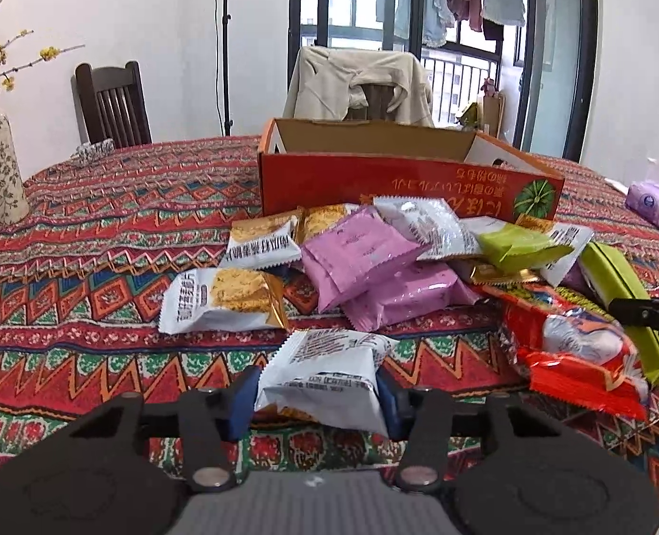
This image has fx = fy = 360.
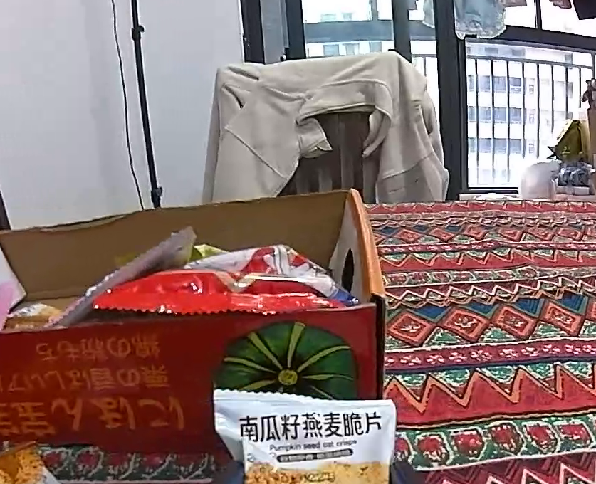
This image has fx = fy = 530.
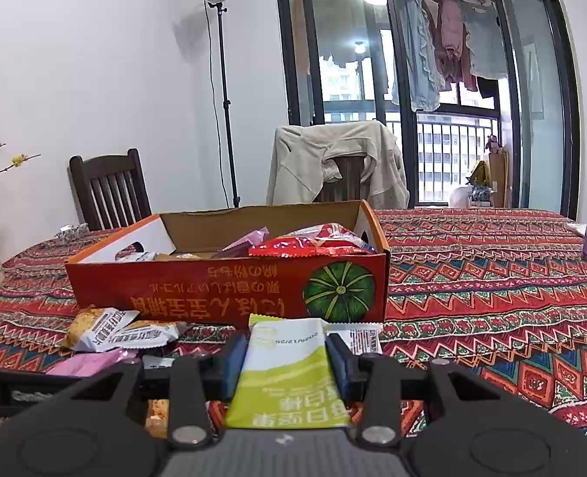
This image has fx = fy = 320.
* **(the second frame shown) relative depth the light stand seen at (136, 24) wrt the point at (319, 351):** 138.1 cm.
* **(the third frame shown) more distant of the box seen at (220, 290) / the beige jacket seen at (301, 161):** The beige jacket.
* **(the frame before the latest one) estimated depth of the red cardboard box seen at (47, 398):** 21.3 cm.
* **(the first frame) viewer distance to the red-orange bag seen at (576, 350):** 13.3 cm.
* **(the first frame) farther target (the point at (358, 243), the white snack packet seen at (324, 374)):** The point at (358, 243).
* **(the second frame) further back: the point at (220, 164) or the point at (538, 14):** The point at (538, 14).
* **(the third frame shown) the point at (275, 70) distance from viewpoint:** 180.9 cm.
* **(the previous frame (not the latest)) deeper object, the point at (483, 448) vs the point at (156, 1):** The point at (156, 1).
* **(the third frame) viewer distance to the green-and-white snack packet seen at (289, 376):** 9.5 cm.
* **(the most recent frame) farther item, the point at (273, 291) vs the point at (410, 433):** The point at (273, 291).
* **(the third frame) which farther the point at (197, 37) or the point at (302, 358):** The point at (197, 37).
